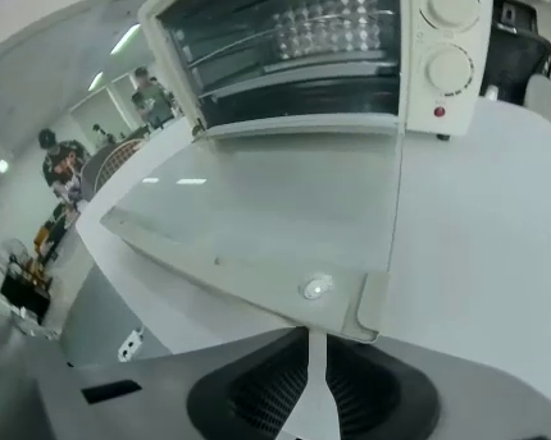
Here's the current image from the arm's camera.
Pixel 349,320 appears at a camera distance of 0.075 m.
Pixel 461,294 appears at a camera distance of 0.096 m.
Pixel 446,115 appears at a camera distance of 0.141 m.
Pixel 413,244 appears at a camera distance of 0.135 m.
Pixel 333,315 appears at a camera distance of 0.078 m.
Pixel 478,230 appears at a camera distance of 0.115 m.
